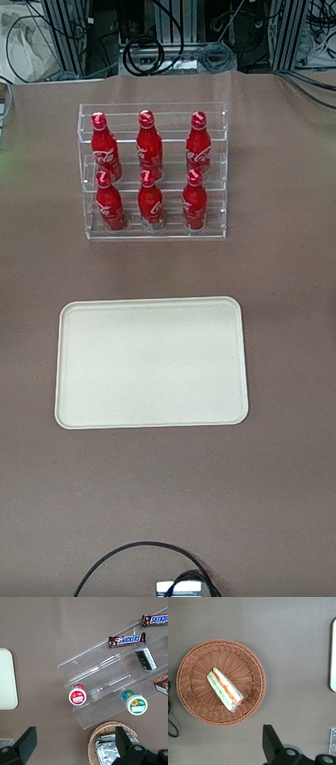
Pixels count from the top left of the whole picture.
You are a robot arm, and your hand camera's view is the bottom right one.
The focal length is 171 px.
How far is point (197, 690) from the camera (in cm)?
60.5
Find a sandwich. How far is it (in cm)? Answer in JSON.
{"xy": [224, 689], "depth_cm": 52.2}
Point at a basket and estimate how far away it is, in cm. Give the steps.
Location: (193, 696)
Endpoints: (176, 682), (265, 682)
Size in pixels = 265 - 176 = 89 px
Physical size ≈ 29.0 cm
Distance from the camera = focal length * physical size / size in pixels = 171 * 29.0 / 89 = 55.7 cm
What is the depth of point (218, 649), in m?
0.567
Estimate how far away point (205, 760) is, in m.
0.681
